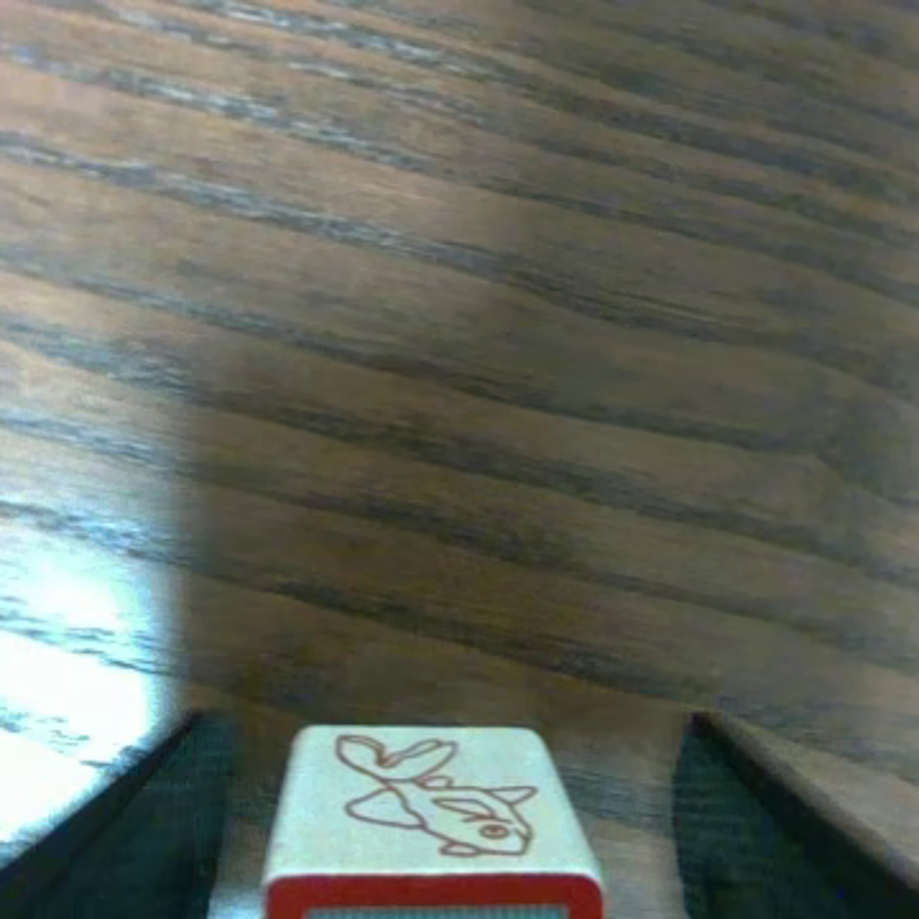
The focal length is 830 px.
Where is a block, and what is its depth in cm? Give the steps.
Pixel: (427, 830)
Edges: (276, 821), (578, 821)
Span in pixels = 578 - 276 = 302 px
Actual span ≈ 2.8 cm
Depth = focal length * actual span / span in pixels = 830 * 2.8 / 302 = 7.7 cm
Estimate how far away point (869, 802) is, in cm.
10.5
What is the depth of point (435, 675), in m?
0.10
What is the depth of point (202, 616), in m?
0.10
